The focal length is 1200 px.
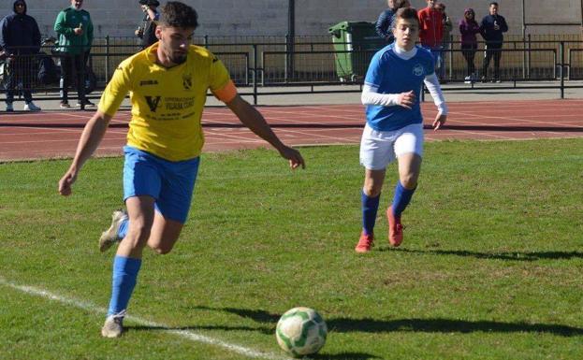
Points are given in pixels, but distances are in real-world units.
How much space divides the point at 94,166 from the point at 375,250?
19.6 feet

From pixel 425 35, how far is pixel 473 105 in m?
1.75

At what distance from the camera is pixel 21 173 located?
46.3ft

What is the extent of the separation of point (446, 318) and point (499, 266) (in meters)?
1.71

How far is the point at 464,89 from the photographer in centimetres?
2820

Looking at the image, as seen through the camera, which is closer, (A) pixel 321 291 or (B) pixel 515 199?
(A) pixel 321 291

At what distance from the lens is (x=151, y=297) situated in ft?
25.4

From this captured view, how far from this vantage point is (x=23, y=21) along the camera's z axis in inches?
878

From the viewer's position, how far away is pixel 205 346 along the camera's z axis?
657 centimetres

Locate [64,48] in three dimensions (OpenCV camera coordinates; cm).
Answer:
(-436, -253, 2297)

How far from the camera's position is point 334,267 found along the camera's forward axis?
8781 mm

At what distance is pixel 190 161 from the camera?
7.32m

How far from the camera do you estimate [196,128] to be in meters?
7.29

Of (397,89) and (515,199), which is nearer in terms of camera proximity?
(397,89)

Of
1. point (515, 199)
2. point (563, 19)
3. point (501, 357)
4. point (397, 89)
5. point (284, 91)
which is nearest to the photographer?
point (501, 357)

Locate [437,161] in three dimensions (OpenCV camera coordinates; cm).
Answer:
(183, -23, 1502)

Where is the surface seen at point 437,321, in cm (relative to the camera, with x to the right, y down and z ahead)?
(87, 84, 715)

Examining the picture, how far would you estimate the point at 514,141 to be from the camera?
17.3 metres

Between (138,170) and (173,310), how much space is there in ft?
3.07

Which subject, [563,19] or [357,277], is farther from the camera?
[563,19]

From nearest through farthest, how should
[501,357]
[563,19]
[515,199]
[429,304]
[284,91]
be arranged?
[501,357], [429,304], [515,199], [284,91], [563,19]

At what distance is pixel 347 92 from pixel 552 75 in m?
5.73

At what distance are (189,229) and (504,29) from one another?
22.2m
